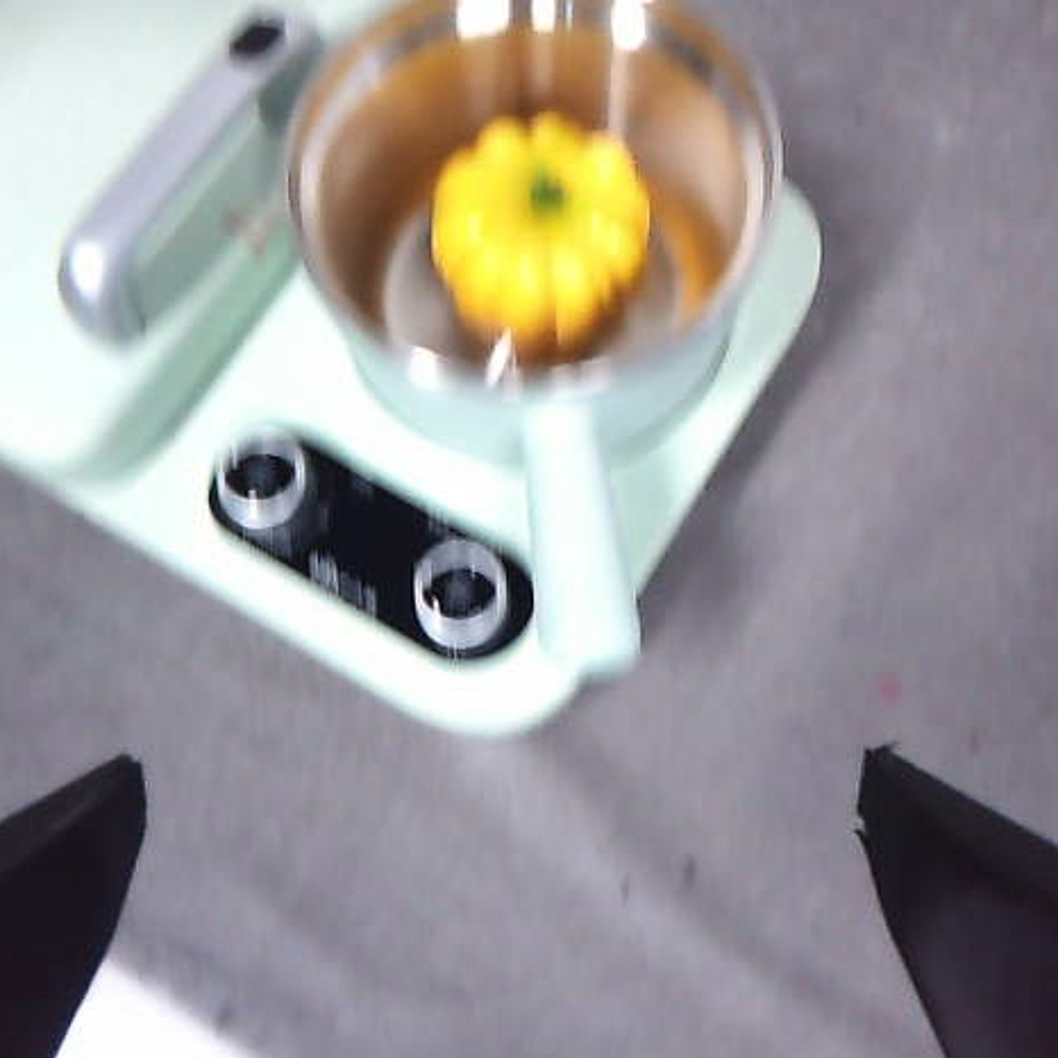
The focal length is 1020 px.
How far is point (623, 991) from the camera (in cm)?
38.7
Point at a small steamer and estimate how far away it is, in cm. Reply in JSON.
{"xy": [541, 225], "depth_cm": 35.2}
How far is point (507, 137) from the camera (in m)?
0.360
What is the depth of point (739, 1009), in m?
0.383
